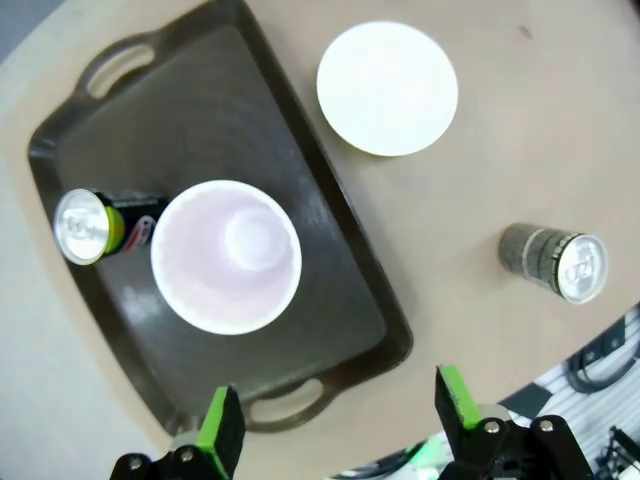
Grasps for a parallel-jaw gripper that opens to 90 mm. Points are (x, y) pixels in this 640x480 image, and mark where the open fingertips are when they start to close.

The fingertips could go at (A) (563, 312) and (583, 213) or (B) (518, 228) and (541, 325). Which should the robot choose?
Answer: A

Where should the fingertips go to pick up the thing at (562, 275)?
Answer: [[549, 305], [575, 218]]

